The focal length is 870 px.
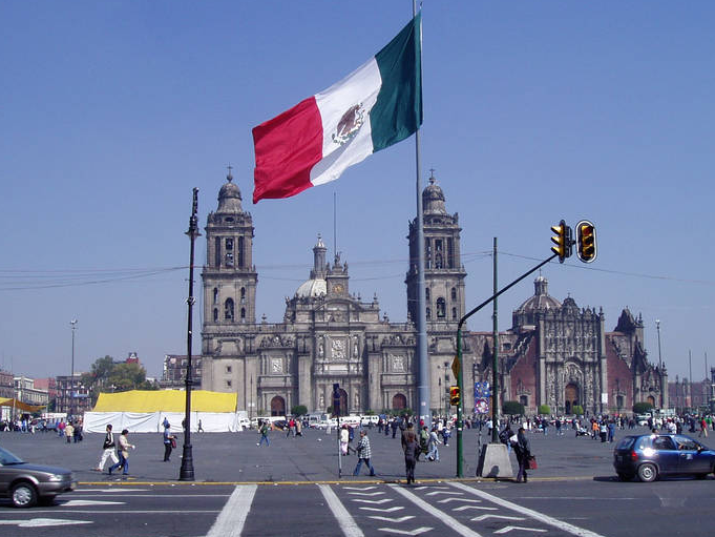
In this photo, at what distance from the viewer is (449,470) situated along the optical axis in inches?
1103

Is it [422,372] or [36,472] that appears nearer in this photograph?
[36,472]

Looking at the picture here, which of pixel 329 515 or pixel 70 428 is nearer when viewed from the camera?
pixel 329 515

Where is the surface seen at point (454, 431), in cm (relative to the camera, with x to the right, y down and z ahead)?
(717, 1207, 6468)

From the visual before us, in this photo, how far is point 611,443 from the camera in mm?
46931

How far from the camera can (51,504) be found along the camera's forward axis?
1800 centimetres

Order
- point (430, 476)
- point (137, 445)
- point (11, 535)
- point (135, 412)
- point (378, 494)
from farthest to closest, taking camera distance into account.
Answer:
1. point (135, 412)
2. point (137, 445)
3. point (430, 476)
4. point (378, 494)
5. point (11, 535)

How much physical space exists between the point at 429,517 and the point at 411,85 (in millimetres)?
9556

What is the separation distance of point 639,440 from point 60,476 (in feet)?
48.1

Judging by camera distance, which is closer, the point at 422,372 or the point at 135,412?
the point at 422,372

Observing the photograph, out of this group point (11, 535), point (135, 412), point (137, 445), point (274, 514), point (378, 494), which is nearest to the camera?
point (11, 535)

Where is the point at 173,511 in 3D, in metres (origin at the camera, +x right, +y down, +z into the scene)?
(-3.56, 4.70, 16.91)

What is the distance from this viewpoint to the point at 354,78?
19.8 metres

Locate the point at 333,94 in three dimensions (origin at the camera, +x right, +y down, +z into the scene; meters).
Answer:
(-0.54, -3.89, 19.47)

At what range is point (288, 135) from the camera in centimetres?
1899

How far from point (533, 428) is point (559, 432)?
36.9 ft

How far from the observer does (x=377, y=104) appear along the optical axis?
1981cm

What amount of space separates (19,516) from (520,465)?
1253cm

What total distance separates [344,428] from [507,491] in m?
11.0

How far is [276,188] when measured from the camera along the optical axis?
1884 centimetres

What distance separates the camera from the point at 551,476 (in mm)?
25134

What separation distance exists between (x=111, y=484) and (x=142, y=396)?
41435 millimetres

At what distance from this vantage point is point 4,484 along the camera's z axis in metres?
17.4
